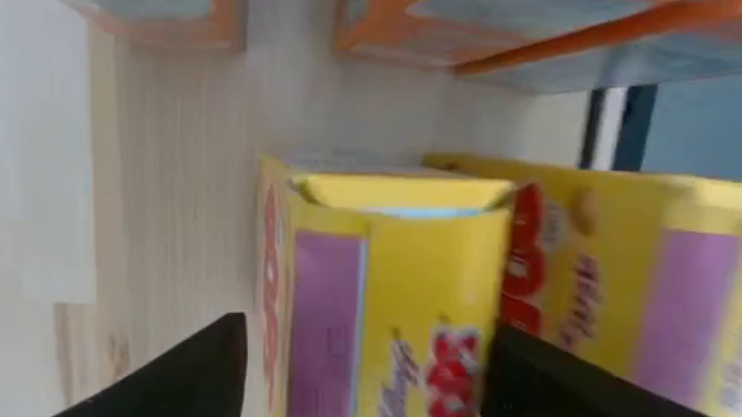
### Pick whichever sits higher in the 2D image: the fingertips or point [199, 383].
The fingertips are higher in the 2D image.

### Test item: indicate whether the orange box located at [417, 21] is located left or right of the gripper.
Right, that's it.

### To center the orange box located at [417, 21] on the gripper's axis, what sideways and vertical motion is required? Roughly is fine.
It's 0.02 meters right and 0.07 meters up.

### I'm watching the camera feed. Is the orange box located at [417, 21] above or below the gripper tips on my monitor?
In the 2D image, the orange box located at [417, 21] is above the gripper tips.

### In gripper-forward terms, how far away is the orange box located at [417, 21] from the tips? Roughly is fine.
0.04 meters or so.

